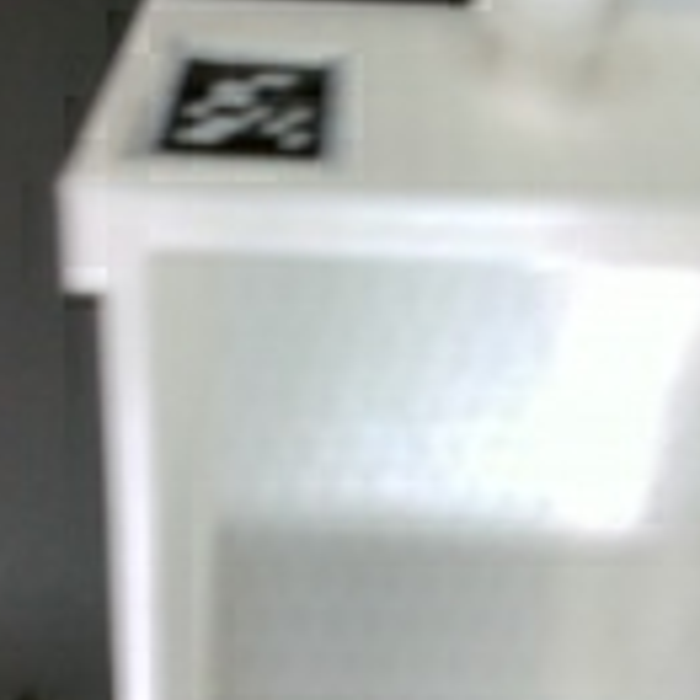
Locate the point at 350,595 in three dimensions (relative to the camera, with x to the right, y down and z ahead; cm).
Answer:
(0.0, 2.6, 16.1)

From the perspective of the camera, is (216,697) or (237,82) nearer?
(237,82)

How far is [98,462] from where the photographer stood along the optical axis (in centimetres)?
15.4

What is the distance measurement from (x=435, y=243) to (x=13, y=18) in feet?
0.247

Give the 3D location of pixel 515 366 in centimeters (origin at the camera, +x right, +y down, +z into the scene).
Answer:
(2.9, 0.2, 14.8)

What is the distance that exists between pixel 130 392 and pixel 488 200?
0.147 ft

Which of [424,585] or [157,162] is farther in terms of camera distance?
[424,585]

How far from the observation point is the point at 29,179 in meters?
0.140

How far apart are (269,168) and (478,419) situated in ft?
0.206

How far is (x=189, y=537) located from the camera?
0.142m

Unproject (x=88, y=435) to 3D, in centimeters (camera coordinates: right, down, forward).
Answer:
(-4.7, 0.9, 15.3)

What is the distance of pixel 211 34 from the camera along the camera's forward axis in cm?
12.4

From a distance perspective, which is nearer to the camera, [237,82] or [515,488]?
[237,82]

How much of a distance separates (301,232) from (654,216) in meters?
0.040

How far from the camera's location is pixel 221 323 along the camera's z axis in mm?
144

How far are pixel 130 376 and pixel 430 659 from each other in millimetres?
82

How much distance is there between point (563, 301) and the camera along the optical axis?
14.5 centimetres

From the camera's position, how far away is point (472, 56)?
0.122 meters

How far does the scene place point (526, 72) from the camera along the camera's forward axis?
0.106 metres

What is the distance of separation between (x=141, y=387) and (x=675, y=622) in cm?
11.0

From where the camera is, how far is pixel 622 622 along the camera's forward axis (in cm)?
16.2
